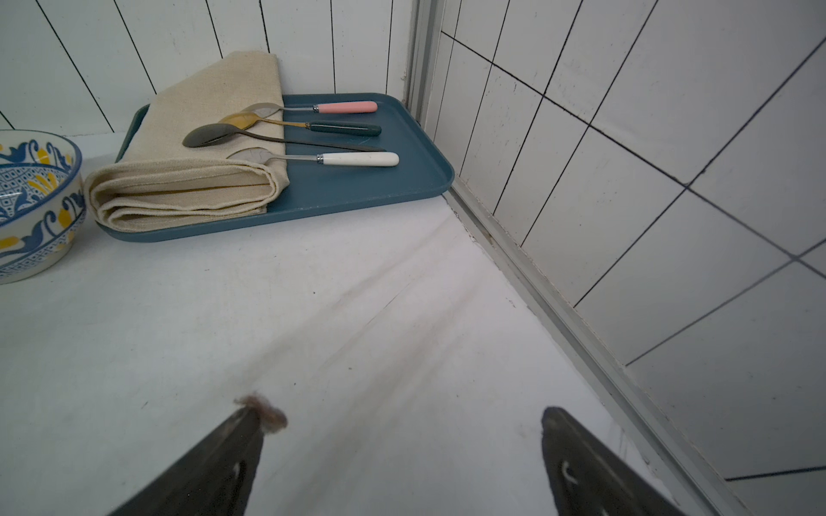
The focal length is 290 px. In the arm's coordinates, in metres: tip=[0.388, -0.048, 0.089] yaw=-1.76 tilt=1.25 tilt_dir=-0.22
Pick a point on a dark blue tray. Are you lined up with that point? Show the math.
Dark blue tray: pixel (325, 190)
Going straight down, the gripper lands at: (392, 476)
Offset right in the image ≈ -0.078 m
Offset up in the image ≈ 0.217 m
Image right, in the arm's axes = (cos(yaw), sin(yaw)) = (cos(-1.76), sin(-1.76)) = (-0.188, -0.982)
Image up, in the arm's axes = (-sin(yaw), cos(yaw)) = (0.982, -0.188)
Move = offset right × image right + offset up × image up = -0.078 × (-0.188, -0.982) + 0.217 × (0.982, -0.188) = (0.228, 0.036) m
New position = tip + move = (0.388, -0.048) + (0.228, 0.036) = (0.616, -0.012) m
Distance to move = √(0.228² + 0.036²) = 0.231 m
Lined up (within 0.02 m)? 0.231 ≥ 0.02, so no
